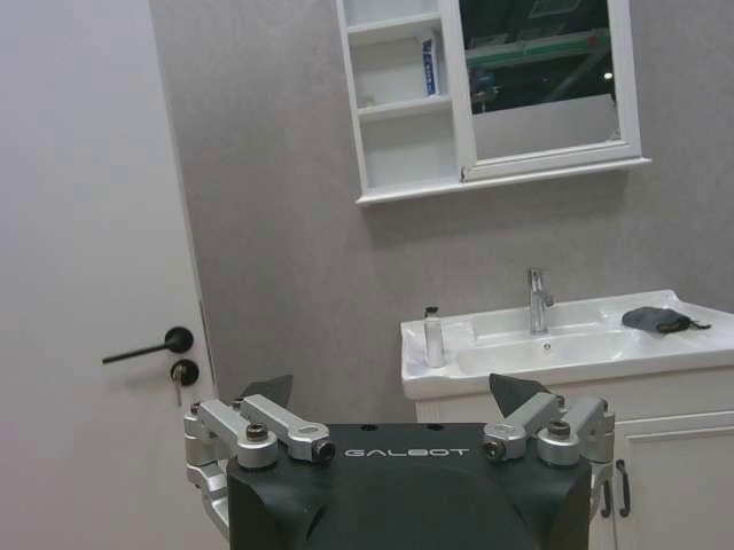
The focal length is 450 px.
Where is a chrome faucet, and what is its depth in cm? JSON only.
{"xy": [541, 300], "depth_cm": 121.9}
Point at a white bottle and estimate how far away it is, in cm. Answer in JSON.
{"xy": [434, 332], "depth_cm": 105.2}
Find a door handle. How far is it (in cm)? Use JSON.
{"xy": [179, 338], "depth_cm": 82.3}
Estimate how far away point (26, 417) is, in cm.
82.8
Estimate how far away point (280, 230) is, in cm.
132.8
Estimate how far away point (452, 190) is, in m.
1.172
